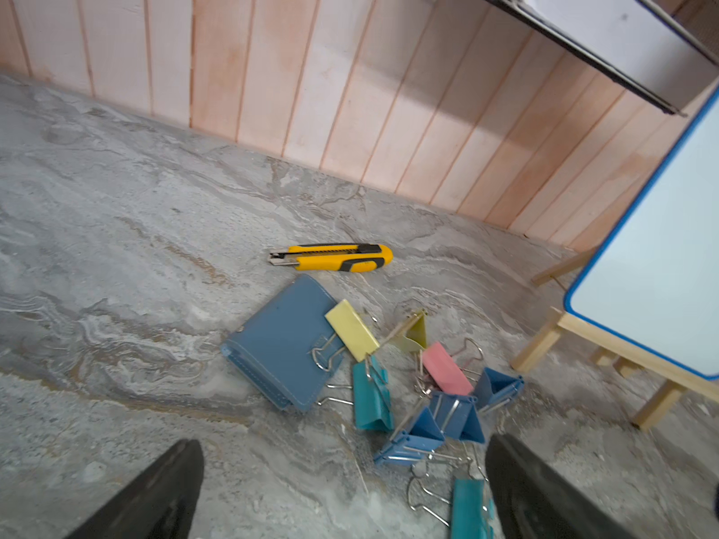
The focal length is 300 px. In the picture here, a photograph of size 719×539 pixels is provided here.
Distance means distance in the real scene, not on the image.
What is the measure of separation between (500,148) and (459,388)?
424 mm

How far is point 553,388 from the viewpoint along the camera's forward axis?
367 mm

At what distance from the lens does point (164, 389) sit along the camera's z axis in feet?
0.657

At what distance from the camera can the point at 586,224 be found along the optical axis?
68.8cm

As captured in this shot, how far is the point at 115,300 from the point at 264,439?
0.153 m

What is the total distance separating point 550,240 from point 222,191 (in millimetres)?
687

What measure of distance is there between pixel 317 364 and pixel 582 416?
12.79 inches

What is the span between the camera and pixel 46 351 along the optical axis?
0.186 m

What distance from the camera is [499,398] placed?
27.2cm

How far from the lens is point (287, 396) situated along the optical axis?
211 millimetres

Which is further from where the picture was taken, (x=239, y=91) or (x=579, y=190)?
(x=579, y=190)

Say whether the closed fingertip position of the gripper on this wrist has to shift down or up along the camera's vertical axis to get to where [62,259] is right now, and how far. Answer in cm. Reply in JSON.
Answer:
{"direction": "up", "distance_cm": 6.0}

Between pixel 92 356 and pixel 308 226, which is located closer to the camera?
pixel 92 356

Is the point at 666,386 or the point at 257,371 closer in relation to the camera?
the point at 257,371

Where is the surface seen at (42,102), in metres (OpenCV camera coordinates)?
(-0.352, -0.174, 0.320)

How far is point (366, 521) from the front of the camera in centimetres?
20.3

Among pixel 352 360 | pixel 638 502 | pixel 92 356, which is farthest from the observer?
pixel 638 502

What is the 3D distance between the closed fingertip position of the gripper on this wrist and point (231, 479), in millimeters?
140

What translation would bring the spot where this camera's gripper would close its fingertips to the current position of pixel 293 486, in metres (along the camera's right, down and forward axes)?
(-0.040, 0.084, 0.103)

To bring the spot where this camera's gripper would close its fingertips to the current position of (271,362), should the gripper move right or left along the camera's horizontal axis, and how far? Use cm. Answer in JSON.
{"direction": "left", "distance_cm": 6.1}

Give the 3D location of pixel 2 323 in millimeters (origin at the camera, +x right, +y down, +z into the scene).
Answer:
(-235, 33, 185)

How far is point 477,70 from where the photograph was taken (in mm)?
452

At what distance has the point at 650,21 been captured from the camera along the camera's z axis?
28.5 cm

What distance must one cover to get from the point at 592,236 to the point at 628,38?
52.3cm

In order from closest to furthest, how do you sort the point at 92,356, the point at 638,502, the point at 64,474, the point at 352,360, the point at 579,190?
the point at 64,474 → the point at 92,356 → the point at 352,360 → the point at 638,502 → the point at 579,190

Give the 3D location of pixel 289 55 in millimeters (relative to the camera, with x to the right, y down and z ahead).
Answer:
(-94, -265, 401)

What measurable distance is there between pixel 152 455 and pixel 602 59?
1.579 feet
